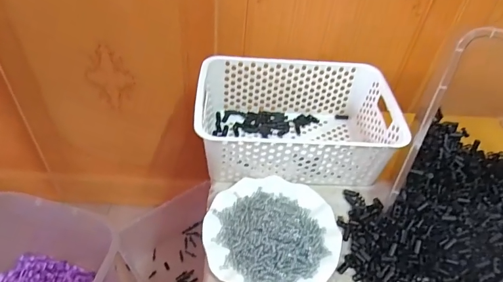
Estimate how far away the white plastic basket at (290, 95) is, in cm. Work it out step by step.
Endpoints: (193, 122), (410, 130)
Real size: about 36.1 cm
Size in the image = sqrt((410 - 193)^2 + (130 - 122)^2) = 217 px
Focal length: about 370 px
Depth = focal length * real size / size in the image = 370 * 36.1 / 217 = 61.6 cm
